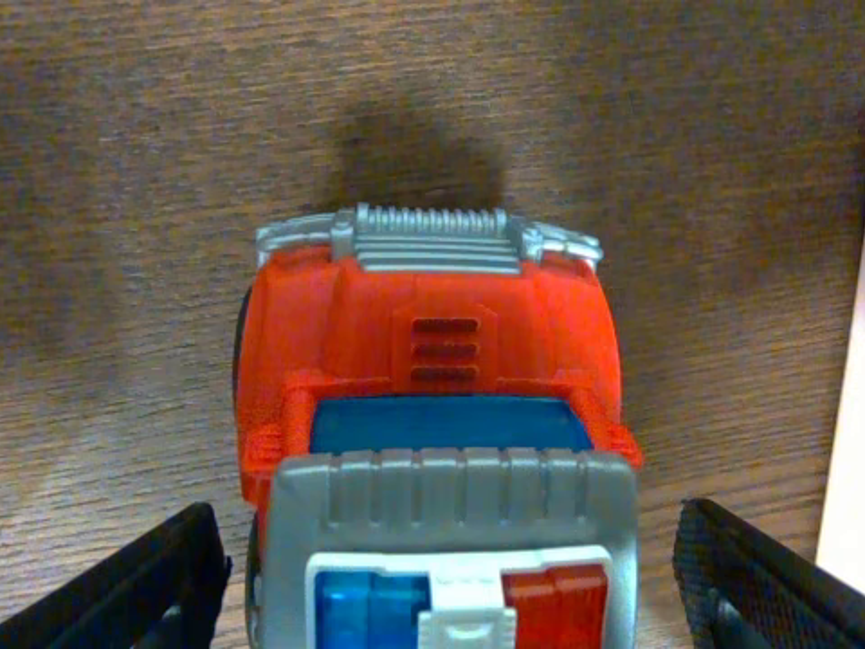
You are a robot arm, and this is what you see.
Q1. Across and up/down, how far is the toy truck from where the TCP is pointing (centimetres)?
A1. Left by 0.1 centimeters, then up by 3.5 centimeters

